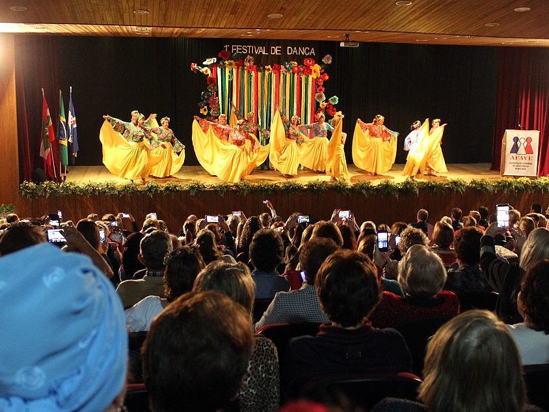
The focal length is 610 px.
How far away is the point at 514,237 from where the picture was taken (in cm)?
520

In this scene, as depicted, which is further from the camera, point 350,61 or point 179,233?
point 350,61

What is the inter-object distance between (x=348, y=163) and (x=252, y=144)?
4.22 metres

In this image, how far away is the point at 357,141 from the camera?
40.8 feet

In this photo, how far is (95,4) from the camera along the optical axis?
719 cm

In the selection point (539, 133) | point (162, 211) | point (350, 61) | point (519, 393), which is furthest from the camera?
point (350, 61)

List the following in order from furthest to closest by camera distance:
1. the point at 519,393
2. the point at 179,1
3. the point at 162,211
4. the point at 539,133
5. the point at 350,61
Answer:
the point at 350,61 > the point at 539,133 > the point at 162,211 > the point at 179,1 > the point at 519,393

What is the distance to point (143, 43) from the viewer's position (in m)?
13.5

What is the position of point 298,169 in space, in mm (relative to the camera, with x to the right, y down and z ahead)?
(513, -785, 13143)

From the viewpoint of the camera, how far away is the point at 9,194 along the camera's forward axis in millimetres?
10215

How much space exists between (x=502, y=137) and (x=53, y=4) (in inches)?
392

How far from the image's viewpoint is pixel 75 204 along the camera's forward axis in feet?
32.7

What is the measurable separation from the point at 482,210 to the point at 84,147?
9.23 m

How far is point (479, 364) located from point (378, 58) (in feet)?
45.6

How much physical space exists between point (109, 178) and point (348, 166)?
18.9ft

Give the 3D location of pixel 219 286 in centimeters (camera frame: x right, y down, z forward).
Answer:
(-20, 30, 226)

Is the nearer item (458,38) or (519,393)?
(519,393)

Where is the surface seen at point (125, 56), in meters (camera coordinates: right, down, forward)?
(-3.27, -3.27, 13.48)

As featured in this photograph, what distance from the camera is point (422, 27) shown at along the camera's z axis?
28.7 ft

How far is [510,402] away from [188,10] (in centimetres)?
704

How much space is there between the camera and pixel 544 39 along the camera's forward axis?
10.1 meters

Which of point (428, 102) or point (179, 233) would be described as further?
point (428, 102)

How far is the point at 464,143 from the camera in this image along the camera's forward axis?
15.5 m
